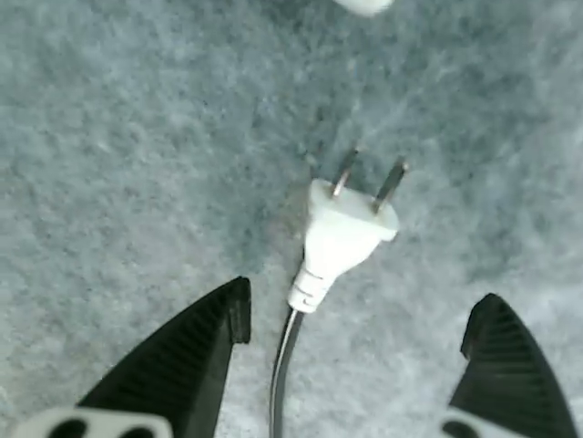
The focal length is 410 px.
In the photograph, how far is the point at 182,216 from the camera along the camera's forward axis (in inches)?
4.81

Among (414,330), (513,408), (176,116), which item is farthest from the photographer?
(414,330)

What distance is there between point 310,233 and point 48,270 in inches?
3.22

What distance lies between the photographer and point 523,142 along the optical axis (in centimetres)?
11.8

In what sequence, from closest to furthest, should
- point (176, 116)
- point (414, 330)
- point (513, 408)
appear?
point (513, 408), point (176, 116), point (414, 330)

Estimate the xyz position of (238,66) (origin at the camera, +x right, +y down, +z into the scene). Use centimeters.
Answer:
(-1.2, -3.8, 10.6)

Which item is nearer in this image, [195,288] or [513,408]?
[513,408]

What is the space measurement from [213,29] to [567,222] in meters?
0.118

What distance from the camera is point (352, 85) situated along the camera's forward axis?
110 mm

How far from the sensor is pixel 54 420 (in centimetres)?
7.2

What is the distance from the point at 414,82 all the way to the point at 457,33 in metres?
0.016

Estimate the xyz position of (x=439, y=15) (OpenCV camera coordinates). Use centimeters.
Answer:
(3.9, -5.0, 10.5)

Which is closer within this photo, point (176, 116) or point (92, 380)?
point (176, 116)

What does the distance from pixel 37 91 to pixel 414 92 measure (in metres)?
0.099

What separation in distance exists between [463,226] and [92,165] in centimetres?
10.9

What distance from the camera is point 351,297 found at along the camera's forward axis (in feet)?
0.443

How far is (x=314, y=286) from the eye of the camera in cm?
13.0

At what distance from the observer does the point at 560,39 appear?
0.358ft

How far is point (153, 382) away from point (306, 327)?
0.212ft

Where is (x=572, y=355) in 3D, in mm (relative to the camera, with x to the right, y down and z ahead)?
(102, 50, 147)

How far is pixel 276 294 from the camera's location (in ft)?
0.440

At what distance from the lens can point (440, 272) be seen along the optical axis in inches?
5.18
